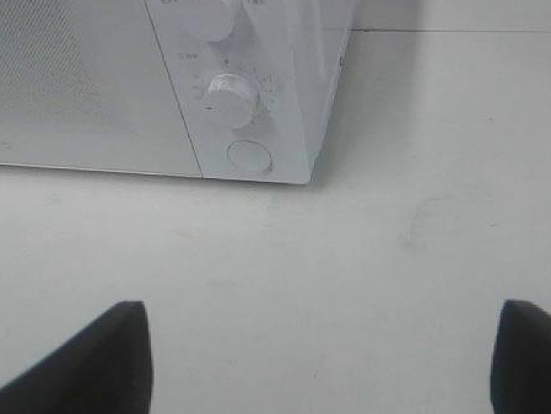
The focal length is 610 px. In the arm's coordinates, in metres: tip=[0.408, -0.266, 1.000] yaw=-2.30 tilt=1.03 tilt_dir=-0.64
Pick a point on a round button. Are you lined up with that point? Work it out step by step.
Round button: pixel (250, 155)
Spot straight below the gripper: below the image
Gap right in the image ~ -0.080 m
Gap up in the image ~ 0.269 m
Image right, in the arm's axes = (cos(yaw), sin(yaw)) = (cos(-2.30), sin(-2.30)) = (-0.666, -0.746)
Image up, in the arm's axes = (-sin(yaw), cos(yaw)) = (0.746, -0.666)
Move = gap right * image right + gap up * image up = -0.080 * (-0.666, -0.746) + 0.269 * (0.746, -0.666) = (0.254, -0.119) m
Goal = tip + move = (0.408, -0.266) + (0.254, -0.119) = (0.662, -0.385) m
Distance to move = sqrt(0.254**2 + (-0.119)**2) = 0.280 m
Lined up (within 0.02 m)? 0.280 >= 0.02, so no
